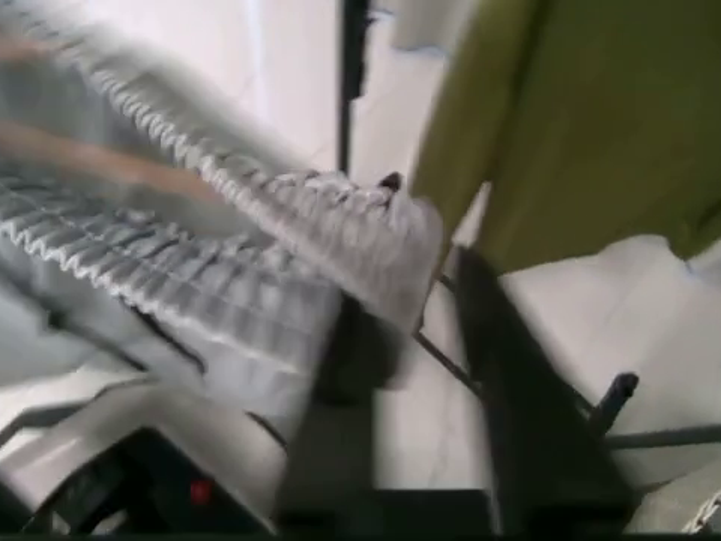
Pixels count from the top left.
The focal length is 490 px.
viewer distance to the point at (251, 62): 1.33 meters
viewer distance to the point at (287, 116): 1.28 meters
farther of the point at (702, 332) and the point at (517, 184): the point at (702, 332)
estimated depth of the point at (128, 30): 1.33 meters
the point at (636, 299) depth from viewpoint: 1.16 meters
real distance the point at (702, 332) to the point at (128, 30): 1.69 meters
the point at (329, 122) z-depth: 1.28 meters
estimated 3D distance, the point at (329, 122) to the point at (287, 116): 0.11 meters
